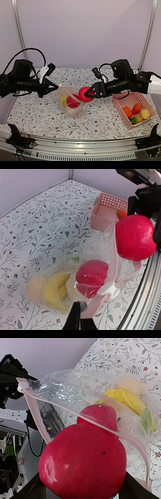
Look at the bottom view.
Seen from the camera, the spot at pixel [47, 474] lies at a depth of 7 cm.
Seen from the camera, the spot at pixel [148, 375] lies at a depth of 31 cm.
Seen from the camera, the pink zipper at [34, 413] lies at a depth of 14 cm.
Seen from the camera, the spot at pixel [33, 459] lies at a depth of 62 cm.
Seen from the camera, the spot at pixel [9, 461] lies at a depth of 291 cm.
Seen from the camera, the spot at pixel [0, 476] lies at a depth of 256 cm.
